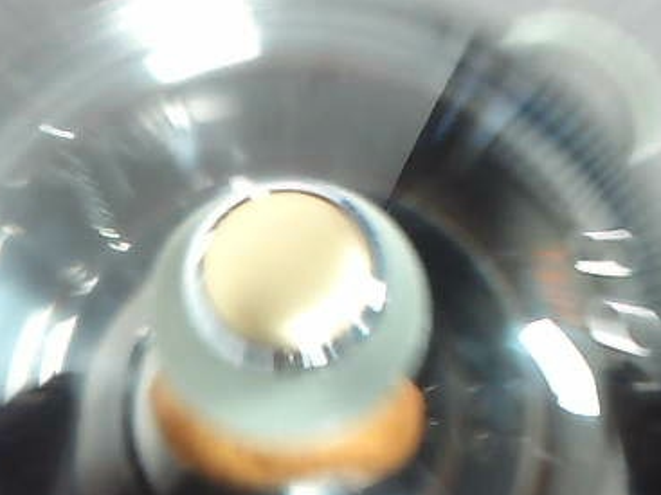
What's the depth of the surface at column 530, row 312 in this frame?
Roughly 30.3 cm
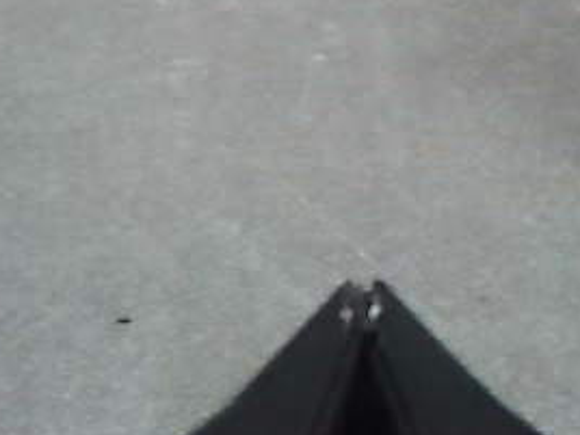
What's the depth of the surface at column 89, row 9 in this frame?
Roughly 41.7 cm
